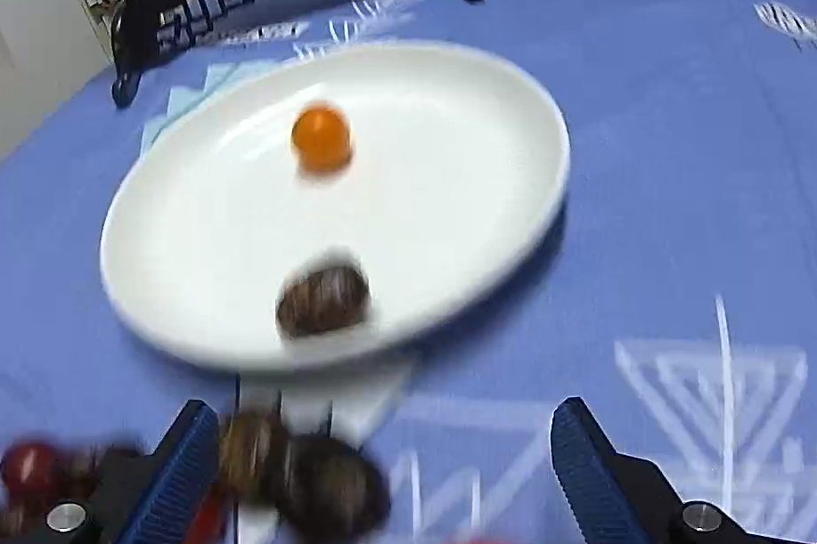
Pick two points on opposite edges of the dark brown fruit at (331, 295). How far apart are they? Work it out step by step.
Physical size: about 3.9 cm
Endpoints: (275, 309), (368, 286)
Size in pixels = sqrt((368 - 275)^2 + (309 - 286)^2) = 96 px
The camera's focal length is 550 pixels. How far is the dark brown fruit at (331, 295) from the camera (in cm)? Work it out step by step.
Distance from the camera = focal length * physical size / size in pixels = 550 * 3.9 / 96 = 22.3 cm
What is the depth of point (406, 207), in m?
0.282
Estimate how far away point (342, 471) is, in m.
0.169
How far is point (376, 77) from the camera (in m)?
0.358
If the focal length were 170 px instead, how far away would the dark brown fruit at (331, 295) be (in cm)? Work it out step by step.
Distance from the camera = focal length * physical size / size in pixels = 170 * 3.9 / 96 = 6.9 cm
